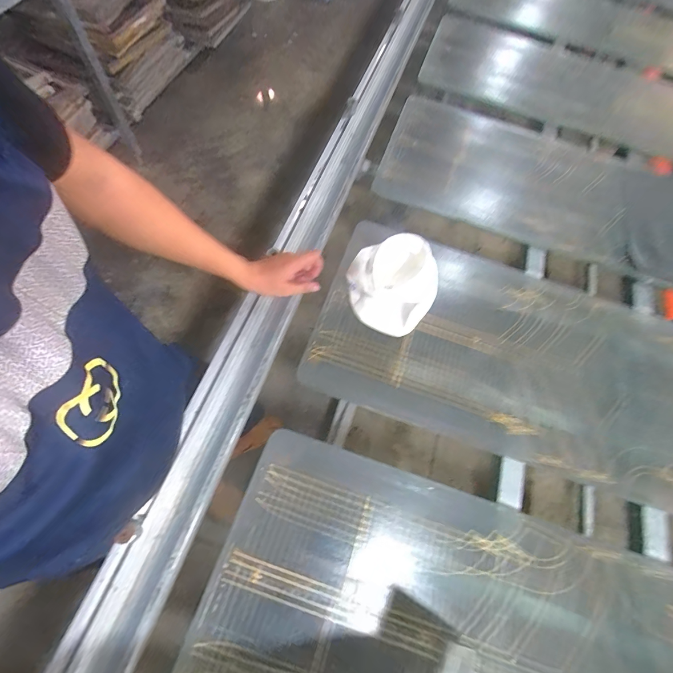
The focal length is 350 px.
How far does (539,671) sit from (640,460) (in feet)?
1.170

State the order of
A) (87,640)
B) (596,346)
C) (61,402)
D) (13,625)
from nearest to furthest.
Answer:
1. (61,402)
2. (87,640)
3. (596,346)
4. (13,625)

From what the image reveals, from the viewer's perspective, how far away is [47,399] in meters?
0.245

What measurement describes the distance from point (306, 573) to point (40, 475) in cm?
37.0

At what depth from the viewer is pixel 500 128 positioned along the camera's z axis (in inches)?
36.73

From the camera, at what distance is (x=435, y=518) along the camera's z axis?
1.738 feet

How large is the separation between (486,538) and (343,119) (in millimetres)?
936

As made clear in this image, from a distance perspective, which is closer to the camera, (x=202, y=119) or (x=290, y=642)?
(x=290, y=642)

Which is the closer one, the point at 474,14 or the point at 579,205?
the point at 579,205

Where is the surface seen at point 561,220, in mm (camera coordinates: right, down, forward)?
(524, -270, 811)

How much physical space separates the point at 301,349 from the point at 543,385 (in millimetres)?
941

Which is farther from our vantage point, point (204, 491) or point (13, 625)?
point (13, 625)

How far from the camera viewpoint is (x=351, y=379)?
0.627 metres

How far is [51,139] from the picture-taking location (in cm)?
33.2

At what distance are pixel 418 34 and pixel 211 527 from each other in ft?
5.832

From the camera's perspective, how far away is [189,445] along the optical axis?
0.550 m

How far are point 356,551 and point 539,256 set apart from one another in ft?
2.396

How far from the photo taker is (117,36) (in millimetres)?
1440

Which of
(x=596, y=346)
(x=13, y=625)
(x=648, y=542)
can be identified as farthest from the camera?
(x=13, y=625)

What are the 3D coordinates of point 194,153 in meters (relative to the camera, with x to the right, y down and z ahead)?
(-0.728, -0.939, 1.842)

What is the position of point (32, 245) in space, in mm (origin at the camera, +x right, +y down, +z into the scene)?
(-192, -57, 229)

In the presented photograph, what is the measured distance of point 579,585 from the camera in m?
0.501

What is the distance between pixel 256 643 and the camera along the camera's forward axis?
45.7cm
